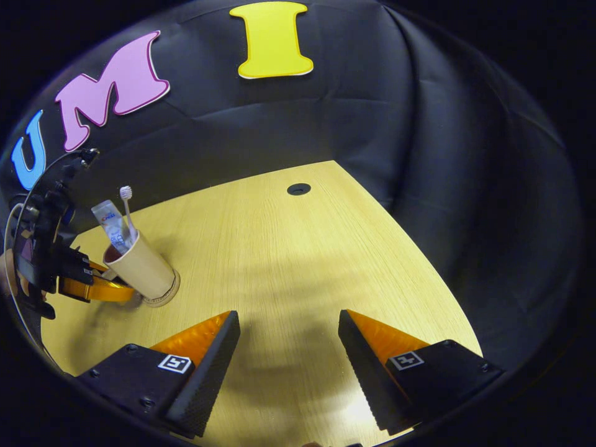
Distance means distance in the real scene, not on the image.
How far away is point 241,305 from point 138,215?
0.523 m

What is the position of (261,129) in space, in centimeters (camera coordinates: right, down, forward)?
(-8.3, -26.1, 43.0)

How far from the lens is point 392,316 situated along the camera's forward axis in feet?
0.661

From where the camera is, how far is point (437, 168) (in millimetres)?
395

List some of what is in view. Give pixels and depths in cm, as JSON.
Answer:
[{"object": "round coaster", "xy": [167, 297], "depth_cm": 25.0}, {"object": "cup", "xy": [143, 272], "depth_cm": 21.7}]

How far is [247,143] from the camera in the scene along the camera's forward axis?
451mm

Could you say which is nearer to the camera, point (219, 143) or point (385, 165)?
point (219, 143)

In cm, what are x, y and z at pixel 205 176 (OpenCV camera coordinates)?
(-25.3, -14.9, 49.2)

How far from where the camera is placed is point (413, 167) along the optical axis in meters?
0.458

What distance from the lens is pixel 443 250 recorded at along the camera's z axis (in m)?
0.478

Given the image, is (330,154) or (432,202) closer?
(432,202)

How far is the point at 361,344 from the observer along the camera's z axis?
0.093m

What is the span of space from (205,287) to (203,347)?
8.09 inches

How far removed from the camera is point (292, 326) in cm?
21.1

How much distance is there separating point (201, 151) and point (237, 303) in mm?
412

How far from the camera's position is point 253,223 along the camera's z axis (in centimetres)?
38.1

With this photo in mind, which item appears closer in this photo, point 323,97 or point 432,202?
point 323,97

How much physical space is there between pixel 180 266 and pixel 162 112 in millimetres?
394
